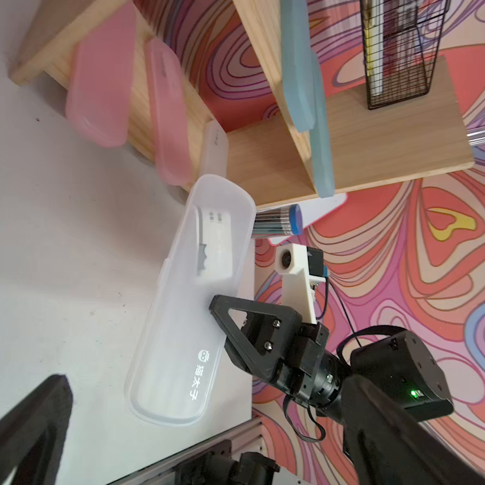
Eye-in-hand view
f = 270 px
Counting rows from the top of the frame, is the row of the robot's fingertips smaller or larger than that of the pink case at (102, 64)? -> Larger.
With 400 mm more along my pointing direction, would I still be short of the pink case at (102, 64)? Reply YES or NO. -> NO
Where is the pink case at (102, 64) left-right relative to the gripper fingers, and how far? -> 13.5 cm left.
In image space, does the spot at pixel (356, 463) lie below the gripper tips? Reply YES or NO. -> YES.
